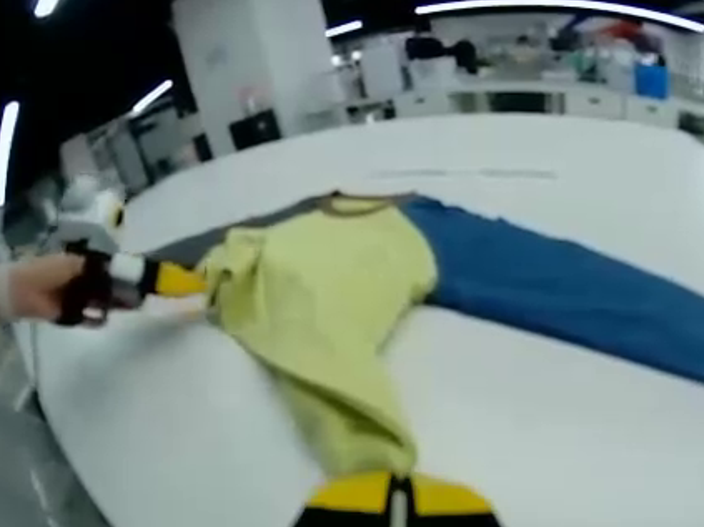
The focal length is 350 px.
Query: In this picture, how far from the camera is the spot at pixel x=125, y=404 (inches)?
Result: 9.5 inches
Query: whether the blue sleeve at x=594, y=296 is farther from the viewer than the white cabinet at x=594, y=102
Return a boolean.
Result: false
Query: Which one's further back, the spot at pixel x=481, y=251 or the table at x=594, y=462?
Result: the spot at pixel x=481, y=251
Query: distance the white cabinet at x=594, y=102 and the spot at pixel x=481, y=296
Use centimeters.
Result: 228.1 centimeters
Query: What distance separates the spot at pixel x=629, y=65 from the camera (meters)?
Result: 1.683 meters
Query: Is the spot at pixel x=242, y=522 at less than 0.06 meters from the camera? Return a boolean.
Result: false
